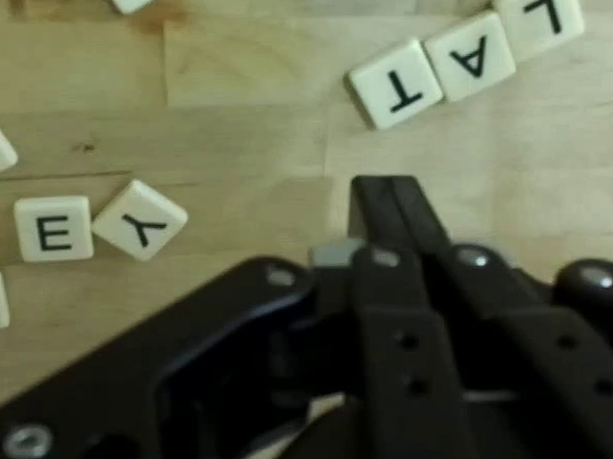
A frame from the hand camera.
the tile near (470,56) camera distance: 18.6 cm
the letter tile near (140,219) width: 1.9 cm
